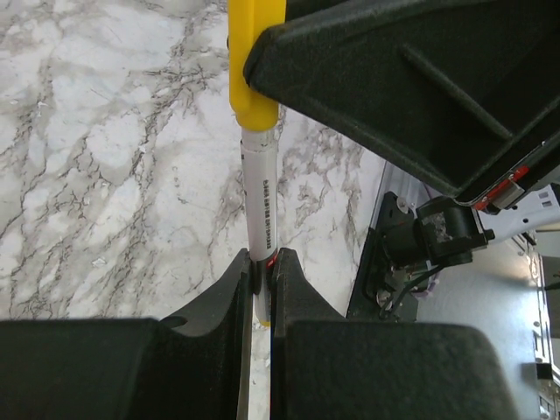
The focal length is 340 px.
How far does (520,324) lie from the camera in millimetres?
714

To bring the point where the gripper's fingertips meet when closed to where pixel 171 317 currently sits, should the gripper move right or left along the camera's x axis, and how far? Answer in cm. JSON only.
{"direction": "left", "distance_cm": 1.9}

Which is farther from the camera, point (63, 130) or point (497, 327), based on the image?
point (497, 327)

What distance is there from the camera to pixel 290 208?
439mm

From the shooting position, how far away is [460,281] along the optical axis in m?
0.625

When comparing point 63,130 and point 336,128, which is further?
point 63,130

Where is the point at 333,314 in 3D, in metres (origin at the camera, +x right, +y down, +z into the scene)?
(0.012, 0.024, 0.081)

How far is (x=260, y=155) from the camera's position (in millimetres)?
91

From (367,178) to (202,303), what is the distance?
0.506 meters

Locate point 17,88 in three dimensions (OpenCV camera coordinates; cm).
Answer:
(-23.1, -11.0, 29.6)

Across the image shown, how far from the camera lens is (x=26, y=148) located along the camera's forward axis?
28.5 cm

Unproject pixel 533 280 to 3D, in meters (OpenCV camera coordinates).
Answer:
(0.611, 0.161, 0.829)

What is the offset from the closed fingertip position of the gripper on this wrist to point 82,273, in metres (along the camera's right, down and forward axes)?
(-0.158, 0.030, 0.131)

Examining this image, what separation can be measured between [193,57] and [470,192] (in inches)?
15.93

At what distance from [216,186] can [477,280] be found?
0.557 m

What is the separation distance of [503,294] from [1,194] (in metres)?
0.836

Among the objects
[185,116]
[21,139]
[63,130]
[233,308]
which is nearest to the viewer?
[233,308]

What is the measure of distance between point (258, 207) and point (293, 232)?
32.9 cm

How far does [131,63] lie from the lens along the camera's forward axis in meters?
0.371

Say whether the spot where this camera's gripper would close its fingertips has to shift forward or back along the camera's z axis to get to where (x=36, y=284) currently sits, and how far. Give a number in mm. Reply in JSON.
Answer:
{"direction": "forward", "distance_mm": 110}

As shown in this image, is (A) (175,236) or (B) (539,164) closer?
(B) (539,164)

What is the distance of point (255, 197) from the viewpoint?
0.100 meters

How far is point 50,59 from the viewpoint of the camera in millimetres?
320

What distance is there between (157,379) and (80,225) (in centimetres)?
29.4

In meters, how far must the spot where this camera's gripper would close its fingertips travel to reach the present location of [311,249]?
0.293

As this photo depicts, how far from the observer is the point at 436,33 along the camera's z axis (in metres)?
0.081

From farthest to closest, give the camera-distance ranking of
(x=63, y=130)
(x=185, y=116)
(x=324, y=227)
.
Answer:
(x=324, y=227), (x=185, y=116), (x=63, y=130)
